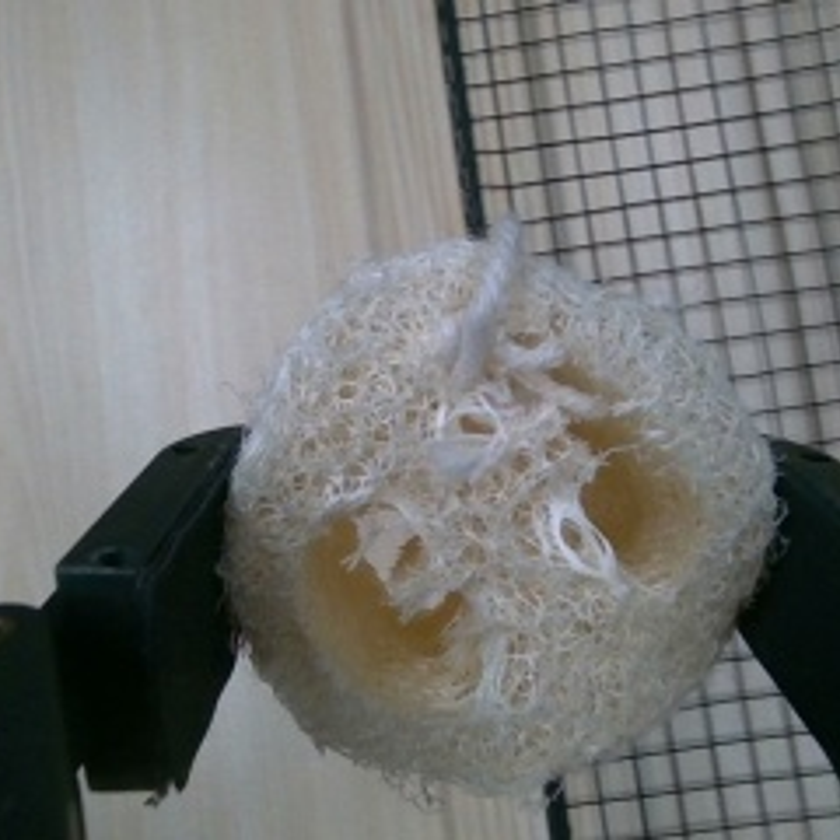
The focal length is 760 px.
[request] Jaw opening for the pale loofah sponge in meters?
[reply] 0.049
